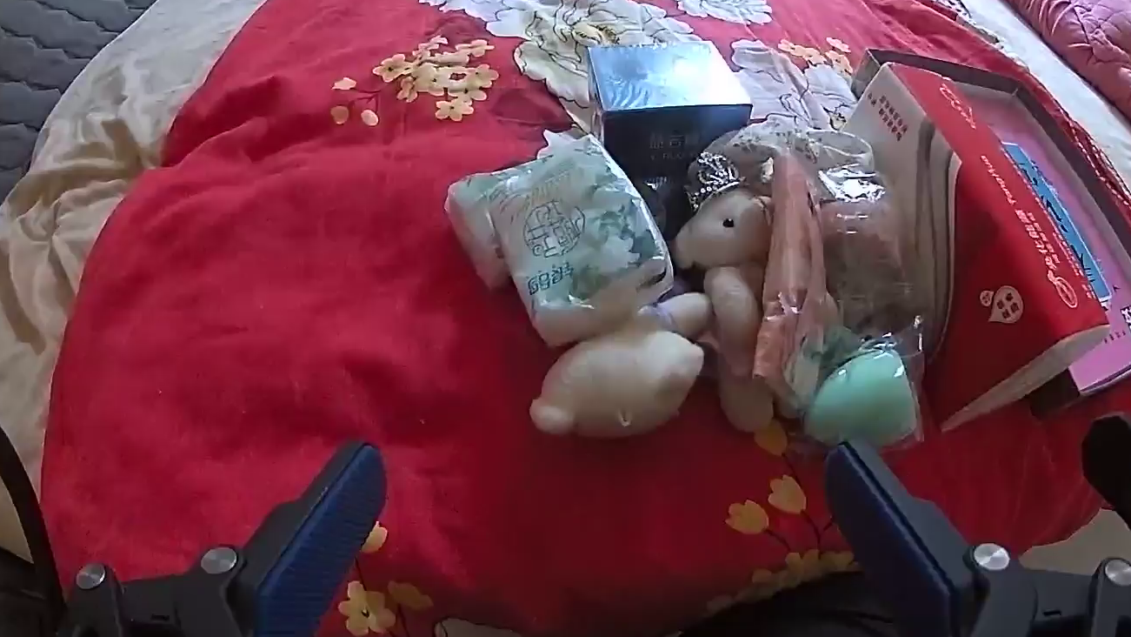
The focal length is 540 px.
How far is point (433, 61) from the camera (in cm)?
34.0
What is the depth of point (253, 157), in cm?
28.1
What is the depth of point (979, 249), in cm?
19.8
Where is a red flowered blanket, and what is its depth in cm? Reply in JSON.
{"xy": [278, 297], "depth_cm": 22.6}
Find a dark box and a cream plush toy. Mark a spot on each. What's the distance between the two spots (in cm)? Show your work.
Dark box: at (665, 100), depth ≈ 24.5 cm
Cream plush toy: at (622, 383), depth ≈ 17.4 cm
Offset across the image ≈ 12.4 cm
Depth offset = 24.5 - 17.4 = 7.1 cm
Distance = sqrt(offset across the image^2 + depth offset^2) = sqrt(12.4^2 + 7.1^2) = 14.3 cm
